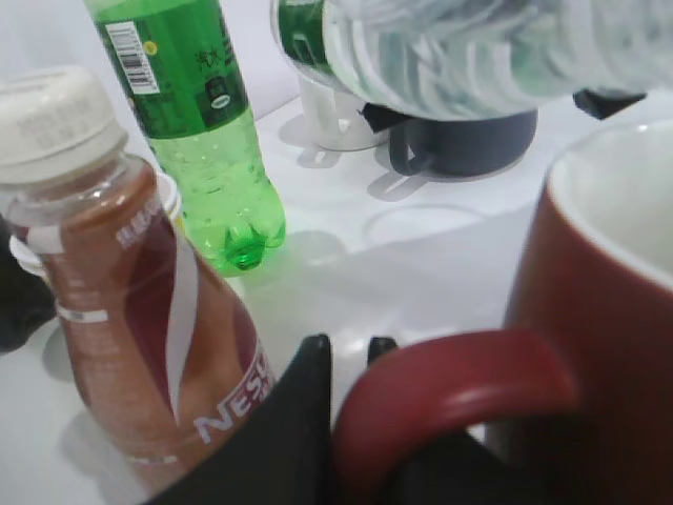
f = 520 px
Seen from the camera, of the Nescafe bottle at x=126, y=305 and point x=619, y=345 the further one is the Nescafe bottle at x=126, y=305.
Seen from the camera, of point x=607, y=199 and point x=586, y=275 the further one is point x=607, y=199.
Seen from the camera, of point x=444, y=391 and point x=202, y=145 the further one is point x=202, y=145.
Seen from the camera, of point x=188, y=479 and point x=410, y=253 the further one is point x=410, y=253.
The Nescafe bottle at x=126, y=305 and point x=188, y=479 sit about 8 centimetres from each other.
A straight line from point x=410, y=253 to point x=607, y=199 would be 20 centimetres long.
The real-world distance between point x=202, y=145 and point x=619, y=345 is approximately 24 centimetres.
